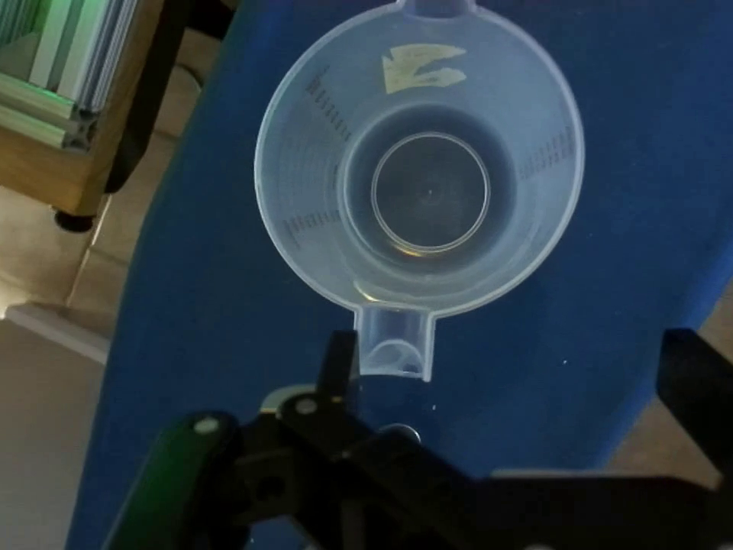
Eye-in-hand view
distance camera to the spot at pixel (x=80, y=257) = 1.286 metres.
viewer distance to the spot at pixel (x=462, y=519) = 0.078 metres.
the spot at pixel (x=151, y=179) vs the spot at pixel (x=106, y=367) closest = The spot at pixel (x=106, y=367).
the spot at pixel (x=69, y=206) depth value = 0.477 metres.
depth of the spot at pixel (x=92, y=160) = 0.464 metres.
